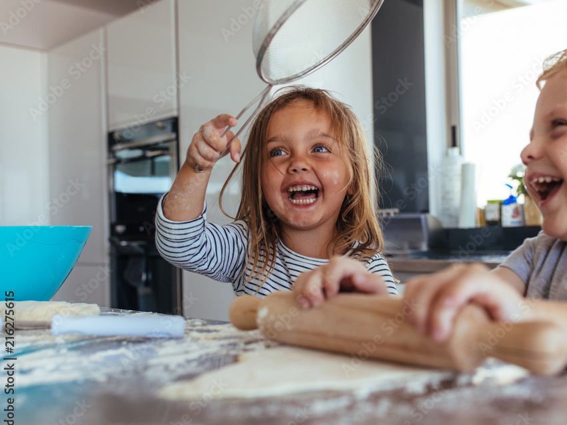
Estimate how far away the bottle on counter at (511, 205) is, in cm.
203.3
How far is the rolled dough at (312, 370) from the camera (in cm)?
40.4
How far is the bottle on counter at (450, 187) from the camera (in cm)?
222.3
